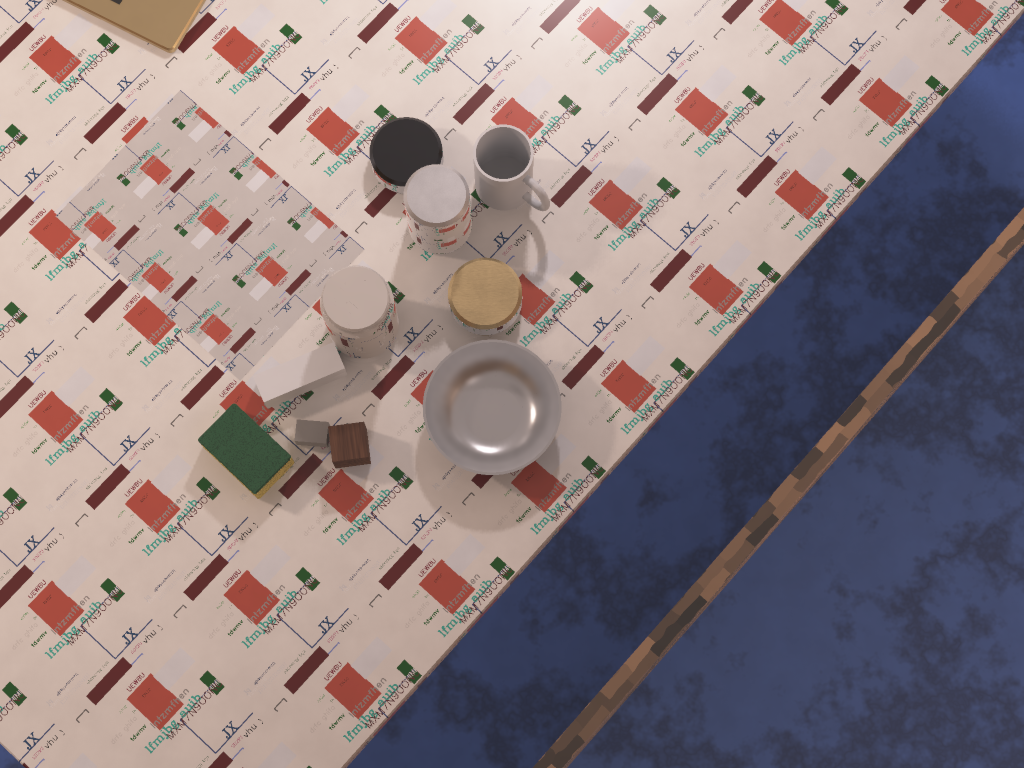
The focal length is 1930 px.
Looking at the can at (x=485, y=296) and the spot at pixel (x=985, y=418), the camera sits closer to the can at (x=485, y=296).
Relative to the camera, the mug at (x=506, y=169) sits at a depth of 226 cm.
The range from the camera to the sponge at (x=246, y=451) is 215 cm.
Seen from the camera, the spot at pixel (x=24, y=374) lies at a depth of 221 cm.
Looking through the camera, the spot at pixel (x=507, y=163) is about 226 cm away.
The distance from the sponge at (x=246, y=451) to the can at (x=485, y=296) is 32 cm.
The Euclidean distance from the mug at (x=506, y=169) to the spot at pixel (x=24, y=374) measures 60 cm.
The distance from the spot at pixel (x=306, y=391) to the spot at pixel (x=318, y=293) is 12 cm.
